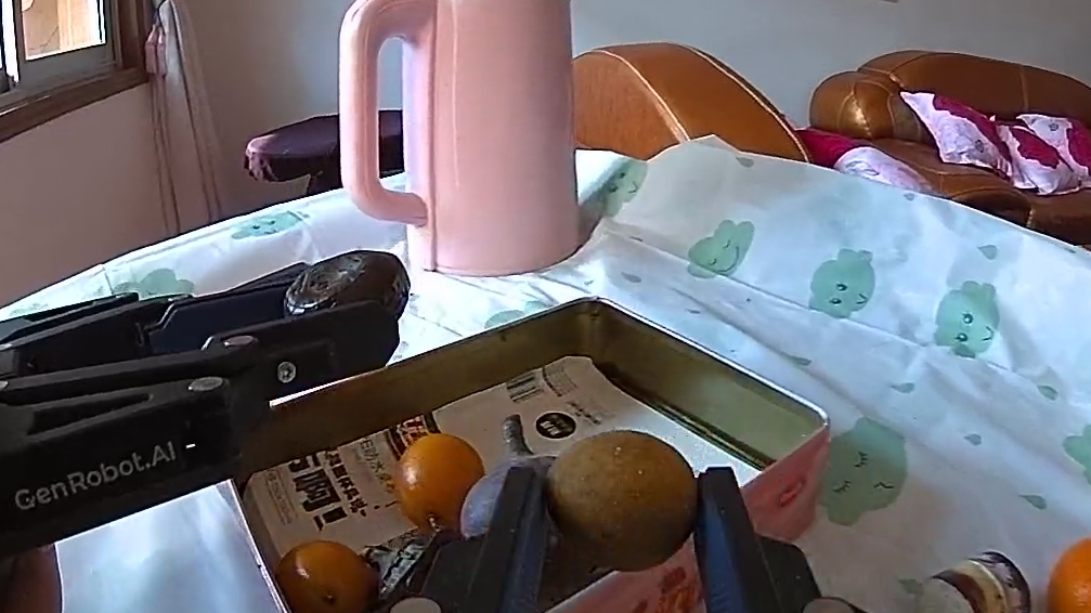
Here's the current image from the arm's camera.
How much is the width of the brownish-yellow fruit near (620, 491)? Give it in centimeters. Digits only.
2.6
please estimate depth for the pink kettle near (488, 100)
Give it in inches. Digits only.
17.0
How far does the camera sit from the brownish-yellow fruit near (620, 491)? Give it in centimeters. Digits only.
10.9
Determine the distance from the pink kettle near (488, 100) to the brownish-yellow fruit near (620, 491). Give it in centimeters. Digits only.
37.8
